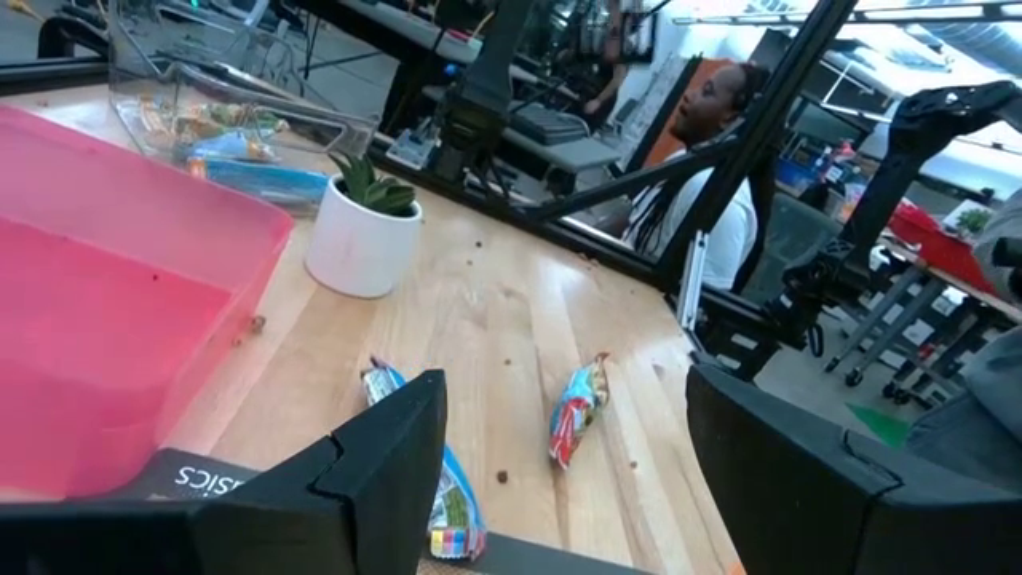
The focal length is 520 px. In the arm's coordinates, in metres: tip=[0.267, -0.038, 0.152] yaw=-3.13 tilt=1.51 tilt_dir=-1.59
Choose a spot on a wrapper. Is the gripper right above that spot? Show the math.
Wrapper: pixel (586, 392)
Where the gripper would land: below the image
Gap right in the image ≈ 0.106 m
Gap up in the image ≈ 0.226 m
Image right, in the arm's axes = (cos(yaw), sin(yaw)) = (cos(-3.13), sin(-3.13)) = (-1.000, -0.012)
Image up, in the arm's axes = (-sin(yaw), cos(yaw)) = (0.012, -1.000)
Move = gap right × image right + gap up × image up = 0.106 × (-1.000, -0.012) + 0.226 × (0.012, -1.000) = (-0.103, -0.227) m
Target = tip + move = (0.267, -0.038) + (-0.103, -0.227) = (0.164, -0.265) m
Distance to move = √((-0.103)² + (-0.227)²) = 0.249 m
Lined up (within 0.02 m)? 0.249 ≥ 0.02, so no
